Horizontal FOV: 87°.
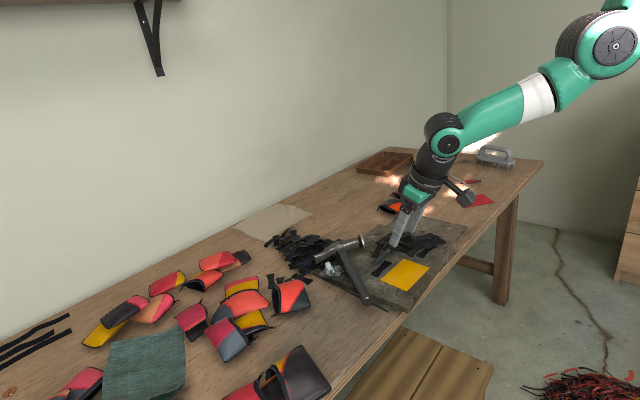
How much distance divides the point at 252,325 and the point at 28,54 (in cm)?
80.2

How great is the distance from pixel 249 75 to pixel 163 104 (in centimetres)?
32.2

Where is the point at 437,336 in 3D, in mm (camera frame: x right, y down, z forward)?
(510, 593, 1476)

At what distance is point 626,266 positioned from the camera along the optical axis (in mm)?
1539

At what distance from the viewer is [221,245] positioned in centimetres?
109.2

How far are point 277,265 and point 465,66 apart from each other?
183.1 cm

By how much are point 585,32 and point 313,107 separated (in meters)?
1.056

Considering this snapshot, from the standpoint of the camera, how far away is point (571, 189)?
6.386ft

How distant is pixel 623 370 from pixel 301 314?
4.183 ft

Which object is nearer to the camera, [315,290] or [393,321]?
[393,321]

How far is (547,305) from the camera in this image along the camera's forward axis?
1542 millimetres

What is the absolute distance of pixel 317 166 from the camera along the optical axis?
1512 millimetres

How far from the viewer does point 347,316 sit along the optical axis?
2.371 feet

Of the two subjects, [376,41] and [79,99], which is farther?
[376,41]

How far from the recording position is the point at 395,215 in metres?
1.101

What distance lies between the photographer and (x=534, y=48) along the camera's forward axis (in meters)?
1.813

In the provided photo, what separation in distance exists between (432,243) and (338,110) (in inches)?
34.38

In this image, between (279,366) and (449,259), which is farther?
(449,259)

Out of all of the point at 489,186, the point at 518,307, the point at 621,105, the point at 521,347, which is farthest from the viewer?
the point at 621,105

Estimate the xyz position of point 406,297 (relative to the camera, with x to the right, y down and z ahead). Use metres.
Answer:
(0.182, 0.205, 0.714)

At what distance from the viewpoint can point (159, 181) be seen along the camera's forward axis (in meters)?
1.042

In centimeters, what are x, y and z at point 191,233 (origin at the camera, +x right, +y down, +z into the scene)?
(-43.4, 11.3, 114.8)

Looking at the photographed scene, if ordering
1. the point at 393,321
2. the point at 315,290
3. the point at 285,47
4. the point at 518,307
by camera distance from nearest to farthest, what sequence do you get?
1. the point at 393,321
2. the point at 315,290
3. the point at 285,47
4. the point at 518,307
